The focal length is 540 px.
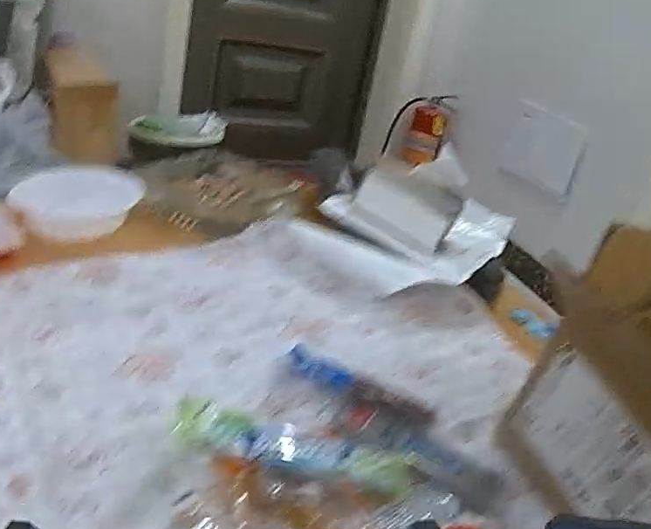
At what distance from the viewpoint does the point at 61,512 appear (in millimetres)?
234

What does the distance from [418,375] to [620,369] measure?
18.5 centimetres

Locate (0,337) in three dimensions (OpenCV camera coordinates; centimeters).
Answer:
(-24.1, 4.6, 34.4)

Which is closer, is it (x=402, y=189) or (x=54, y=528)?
(x=54, y=528)

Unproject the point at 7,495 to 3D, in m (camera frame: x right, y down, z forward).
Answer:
(-0.171, 0.120, 0.232)

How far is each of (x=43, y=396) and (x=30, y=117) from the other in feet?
3.79

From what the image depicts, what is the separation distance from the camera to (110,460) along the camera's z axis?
27.6cm

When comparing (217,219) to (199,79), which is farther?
(199,79)

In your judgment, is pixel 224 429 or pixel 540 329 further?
pixel 540 329

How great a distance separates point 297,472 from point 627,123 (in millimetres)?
1728

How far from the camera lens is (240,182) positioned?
2.157 ft

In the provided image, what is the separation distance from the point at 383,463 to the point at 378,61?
2.30 meters

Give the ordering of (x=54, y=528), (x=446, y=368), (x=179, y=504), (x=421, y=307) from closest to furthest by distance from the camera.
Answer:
(x=54, y=528) < (x=179, y=504) < (x=446, y=368) < (x=421, y=307)

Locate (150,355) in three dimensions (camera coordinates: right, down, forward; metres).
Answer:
(-0.127, 0.065, 0.370)

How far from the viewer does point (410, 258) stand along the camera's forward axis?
0.53 meters

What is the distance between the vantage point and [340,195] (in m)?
0.60

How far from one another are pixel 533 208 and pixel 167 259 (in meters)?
1.72

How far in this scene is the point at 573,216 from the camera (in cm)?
176.1

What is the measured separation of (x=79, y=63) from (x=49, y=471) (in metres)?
1.21

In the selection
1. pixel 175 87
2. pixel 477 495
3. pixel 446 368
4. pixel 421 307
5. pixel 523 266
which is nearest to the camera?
pixel 477 495

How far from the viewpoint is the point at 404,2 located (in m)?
2.15

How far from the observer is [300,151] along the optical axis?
2439mm

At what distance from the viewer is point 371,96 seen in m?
2.41
